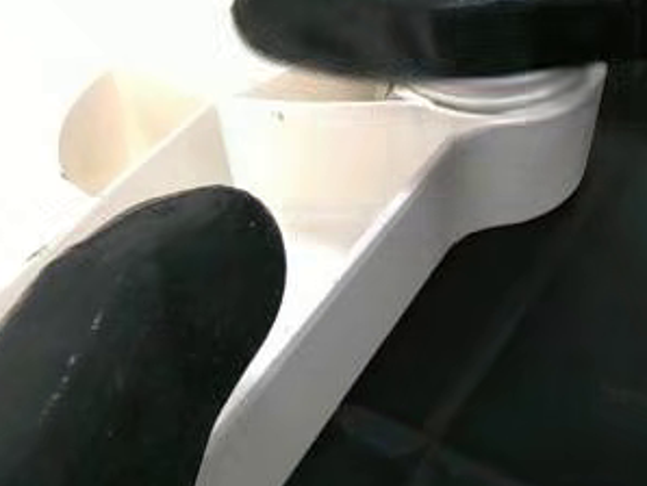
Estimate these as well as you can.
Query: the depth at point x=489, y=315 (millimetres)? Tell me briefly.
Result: The camera is separated from point x=489, y=315 by 214 mm.
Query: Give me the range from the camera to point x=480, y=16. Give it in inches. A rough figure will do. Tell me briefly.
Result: From the lens, point x=480, y=16 is about 5 in away.
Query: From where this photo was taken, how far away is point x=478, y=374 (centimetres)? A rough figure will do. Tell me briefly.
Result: Measured from the camera, point x=478, y=374 is 20 cm away.
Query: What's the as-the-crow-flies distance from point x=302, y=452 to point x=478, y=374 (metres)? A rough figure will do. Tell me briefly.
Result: The straight-line distance between point x=302, y=452 and point x=478, y=374 is 0.05 m.
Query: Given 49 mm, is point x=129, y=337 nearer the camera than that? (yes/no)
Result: no
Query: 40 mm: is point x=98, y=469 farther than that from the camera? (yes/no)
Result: yes
